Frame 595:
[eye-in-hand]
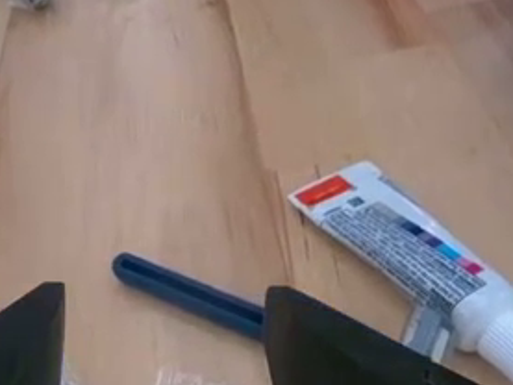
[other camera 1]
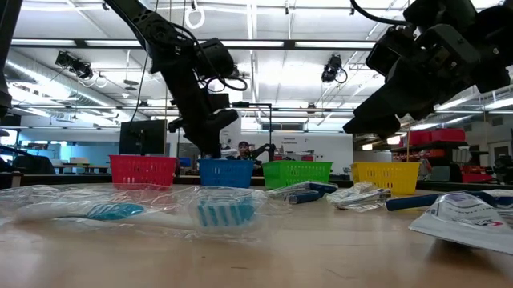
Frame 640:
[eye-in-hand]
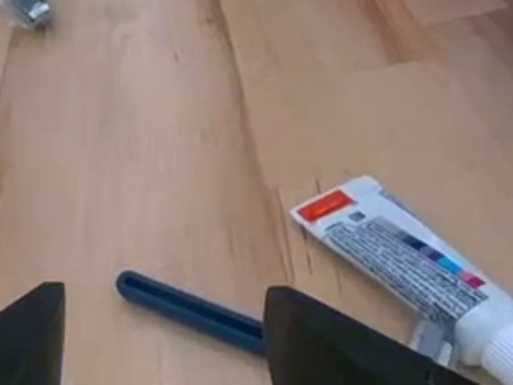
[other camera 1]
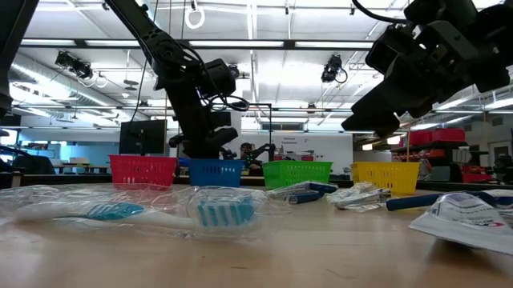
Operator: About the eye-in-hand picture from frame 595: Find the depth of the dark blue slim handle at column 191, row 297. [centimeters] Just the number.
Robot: 21.4
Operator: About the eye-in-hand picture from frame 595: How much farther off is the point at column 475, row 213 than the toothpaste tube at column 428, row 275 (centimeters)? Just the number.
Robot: 3.8
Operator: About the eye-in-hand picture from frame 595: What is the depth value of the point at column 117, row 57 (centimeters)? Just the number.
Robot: 32.8
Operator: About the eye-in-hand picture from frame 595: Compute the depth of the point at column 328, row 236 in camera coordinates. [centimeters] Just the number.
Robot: 23.6
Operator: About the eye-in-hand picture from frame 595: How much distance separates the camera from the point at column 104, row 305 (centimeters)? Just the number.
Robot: 22.1
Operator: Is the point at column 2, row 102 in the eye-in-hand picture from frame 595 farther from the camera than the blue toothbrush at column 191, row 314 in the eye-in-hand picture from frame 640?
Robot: Yes
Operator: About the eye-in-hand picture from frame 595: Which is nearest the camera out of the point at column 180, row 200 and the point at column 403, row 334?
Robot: point at column 403, row 334
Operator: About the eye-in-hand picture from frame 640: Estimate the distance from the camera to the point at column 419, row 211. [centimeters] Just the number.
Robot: 24.8
